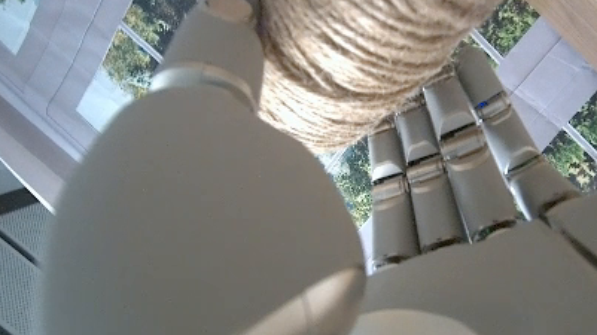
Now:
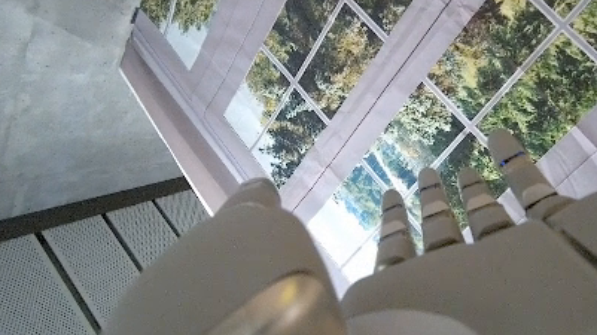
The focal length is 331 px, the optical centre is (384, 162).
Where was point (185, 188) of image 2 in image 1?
[30, 202]
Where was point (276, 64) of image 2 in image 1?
[143, 46]
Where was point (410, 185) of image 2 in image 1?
hidden
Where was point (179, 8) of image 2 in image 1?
out of view
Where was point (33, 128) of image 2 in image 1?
out of view
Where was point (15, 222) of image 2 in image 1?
out of view
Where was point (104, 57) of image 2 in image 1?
out of view
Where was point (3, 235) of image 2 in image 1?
out of view
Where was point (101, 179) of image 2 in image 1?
out of view
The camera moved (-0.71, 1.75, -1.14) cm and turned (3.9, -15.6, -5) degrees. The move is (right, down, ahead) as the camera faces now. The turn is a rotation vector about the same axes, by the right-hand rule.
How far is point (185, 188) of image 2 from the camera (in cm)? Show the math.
Same point in image 1: (30, 202)
Lens distortion: small
Corrected for the turn = (30, 202) rotated by (-3.9, 15.6, 5) degrees = (179, 193)
Parallax in x = 179 - 185 = -6 px, too small to triangulate
Depth by eye ≈ 164.3 cm
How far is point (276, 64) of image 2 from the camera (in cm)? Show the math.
Same point in image 1: (143, 46)
Lens distortion: small, but non-square pixels can throw off triangulation
Depth by eye ≈ 73.9 cm
